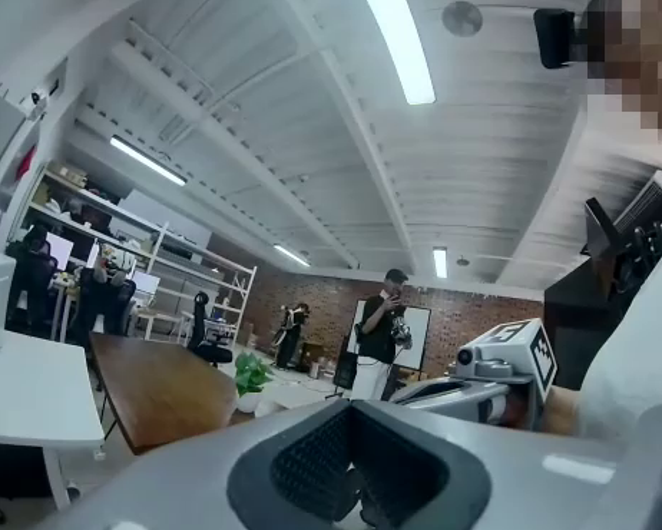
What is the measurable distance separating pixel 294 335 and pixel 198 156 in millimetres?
3794

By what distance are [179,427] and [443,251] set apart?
10.380ft

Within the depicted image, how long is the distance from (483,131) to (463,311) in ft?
11.170

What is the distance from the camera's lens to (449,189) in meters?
2.337

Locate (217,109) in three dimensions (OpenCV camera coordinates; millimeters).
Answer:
(-1239, -1716, 2051)

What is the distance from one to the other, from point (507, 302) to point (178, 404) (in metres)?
5.007

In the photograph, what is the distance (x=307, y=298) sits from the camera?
5617mm

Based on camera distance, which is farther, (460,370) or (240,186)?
(240,186)

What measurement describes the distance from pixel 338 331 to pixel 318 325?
553mm

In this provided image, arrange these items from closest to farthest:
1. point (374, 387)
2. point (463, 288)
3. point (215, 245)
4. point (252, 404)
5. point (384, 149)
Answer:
1. point (252, 404)
2. point (374, 387)
3. point (384, 149)
4. point (463, 288)
5. point (215, 245)

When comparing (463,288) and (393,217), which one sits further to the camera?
(463,288)

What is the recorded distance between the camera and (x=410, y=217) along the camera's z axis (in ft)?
10.112

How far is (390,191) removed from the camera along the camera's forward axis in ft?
8.299

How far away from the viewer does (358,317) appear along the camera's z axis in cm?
341.6

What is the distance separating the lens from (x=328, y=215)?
12.282 feet

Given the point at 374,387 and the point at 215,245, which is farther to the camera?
the point at 215,245

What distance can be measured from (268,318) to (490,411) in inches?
242.40

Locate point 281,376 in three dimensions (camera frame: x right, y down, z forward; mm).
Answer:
(-975, 2098, 3798)

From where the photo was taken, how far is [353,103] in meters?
1.620

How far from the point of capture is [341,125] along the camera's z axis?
199.0 cm

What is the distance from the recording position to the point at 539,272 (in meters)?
2.985

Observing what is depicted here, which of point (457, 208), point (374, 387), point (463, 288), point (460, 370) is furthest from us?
point (463, 288)

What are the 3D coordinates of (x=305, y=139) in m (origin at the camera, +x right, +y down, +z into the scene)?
(-0.283, -1.378, 2.282)
